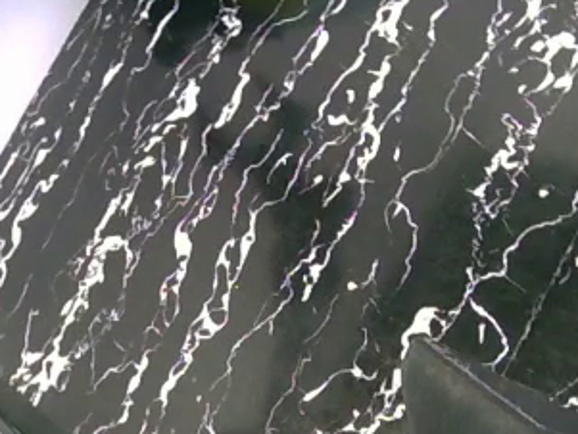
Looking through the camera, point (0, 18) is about 79.5 cm away.
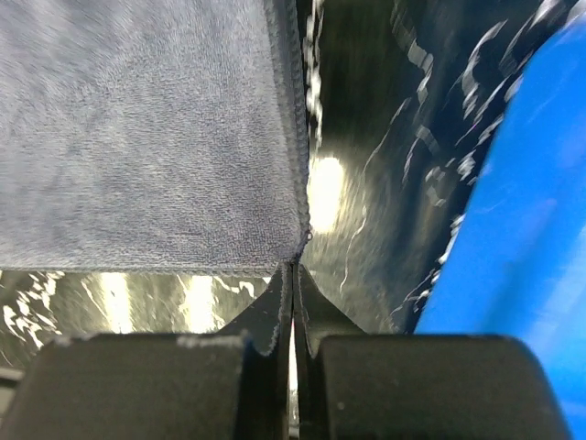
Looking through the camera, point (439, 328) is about 23.8 cm away.
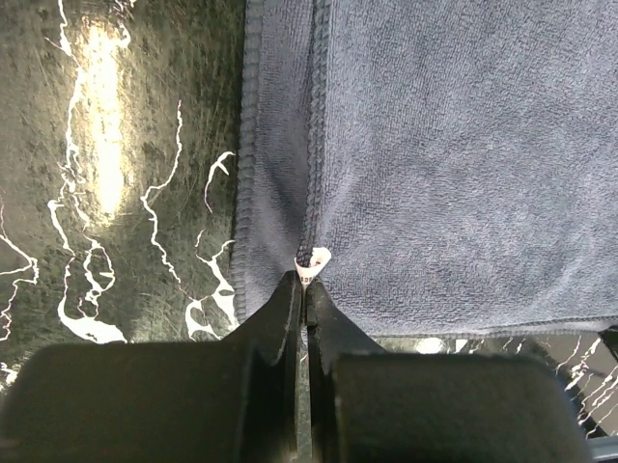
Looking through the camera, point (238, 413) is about 3.4 cm away.
